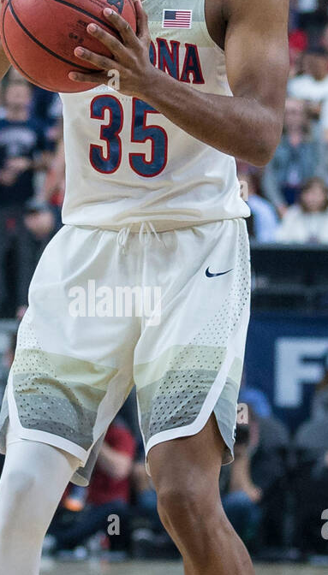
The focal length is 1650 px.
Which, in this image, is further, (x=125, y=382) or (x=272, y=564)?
(x=272, y=564)

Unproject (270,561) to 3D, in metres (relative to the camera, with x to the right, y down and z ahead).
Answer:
(0.66, 1.71, 10.26)

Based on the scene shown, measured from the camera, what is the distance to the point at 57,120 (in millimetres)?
13236

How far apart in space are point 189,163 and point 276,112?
0.33m

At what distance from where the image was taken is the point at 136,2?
3754 mm

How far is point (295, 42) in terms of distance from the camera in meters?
13.9

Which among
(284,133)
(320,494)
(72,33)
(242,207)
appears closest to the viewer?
(72,33)

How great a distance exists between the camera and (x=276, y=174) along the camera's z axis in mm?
12268

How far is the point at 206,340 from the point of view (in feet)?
13.1

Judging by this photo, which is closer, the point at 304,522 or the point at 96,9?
the point at 96,9

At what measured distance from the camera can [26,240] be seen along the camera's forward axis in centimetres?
1172

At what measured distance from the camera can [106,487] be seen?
1032cm

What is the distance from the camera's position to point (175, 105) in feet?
11.9

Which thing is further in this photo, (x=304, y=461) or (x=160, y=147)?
(x=304, y=461)

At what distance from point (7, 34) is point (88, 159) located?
1.57 feet

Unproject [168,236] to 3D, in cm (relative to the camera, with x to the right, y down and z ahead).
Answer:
(1, -13, 411)

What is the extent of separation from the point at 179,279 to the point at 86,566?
6.14m

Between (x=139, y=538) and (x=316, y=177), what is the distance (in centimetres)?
300

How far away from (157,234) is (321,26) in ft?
33.1

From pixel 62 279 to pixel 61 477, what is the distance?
1.61 feet

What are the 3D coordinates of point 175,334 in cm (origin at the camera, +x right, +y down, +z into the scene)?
(3, 11, 401)

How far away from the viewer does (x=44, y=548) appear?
10161 millimetres

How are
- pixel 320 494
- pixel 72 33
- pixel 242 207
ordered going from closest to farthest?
1. pixel 72 33
2. pixel 242 207
3. pixel 320 494
